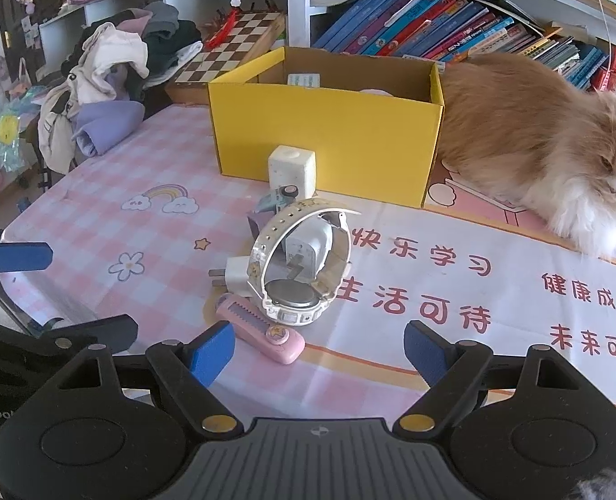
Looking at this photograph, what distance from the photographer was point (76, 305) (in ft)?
0.86

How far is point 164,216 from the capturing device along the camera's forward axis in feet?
1.12

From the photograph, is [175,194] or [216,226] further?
[175,194]

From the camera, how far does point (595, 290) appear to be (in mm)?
254

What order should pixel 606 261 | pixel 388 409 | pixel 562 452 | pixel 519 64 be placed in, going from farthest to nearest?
pixel 519 64
pixel 606 261
pixel 388 409
pixel 562 452

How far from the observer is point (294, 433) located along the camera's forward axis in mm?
52

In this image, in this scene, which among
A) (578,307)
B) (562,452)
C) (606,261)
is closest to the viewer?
(562,452)

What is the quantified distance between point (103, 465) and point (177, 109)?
652 mm

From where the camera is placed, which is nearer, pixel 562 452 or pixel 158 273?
pixel 562 452

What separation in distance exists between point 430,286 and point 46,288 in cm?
37.5

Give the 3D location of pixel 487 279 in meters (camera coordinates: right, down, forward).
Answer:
(0.162, 0.027, 0.274)

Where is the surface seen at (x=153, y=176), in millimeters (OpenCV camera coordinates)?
(-203, -96, 402)

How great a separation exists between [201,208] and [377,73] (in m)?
0.32

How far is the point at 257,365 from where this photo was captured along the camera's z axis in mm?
224

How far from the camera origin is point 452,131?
1.279 ft

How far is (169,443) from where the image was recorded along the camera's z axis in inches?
1.87

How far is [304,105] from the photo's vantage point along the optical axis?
0.30 meters

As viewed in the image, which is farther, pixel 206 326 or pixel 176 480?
pixel 206 326

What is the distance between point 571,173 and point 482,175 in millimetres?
116

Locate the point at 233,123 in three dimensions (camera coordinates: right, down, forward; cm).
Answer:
(-8.0, -13.5, 33.8)

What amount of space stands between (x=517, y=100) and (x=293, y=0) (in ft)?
1.51

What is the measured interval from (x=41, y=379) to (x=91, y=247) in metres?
0.27

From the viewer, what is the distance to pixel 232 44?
58.1 centimetres
